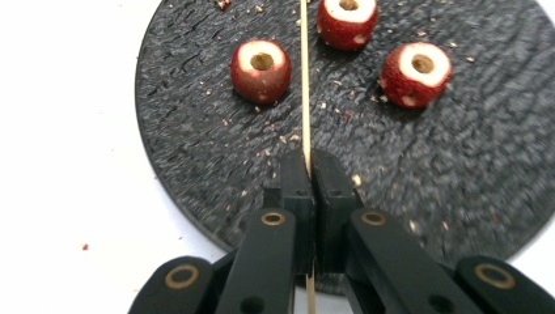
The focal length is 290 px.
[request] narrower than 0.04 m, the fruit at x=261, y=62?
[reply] yes
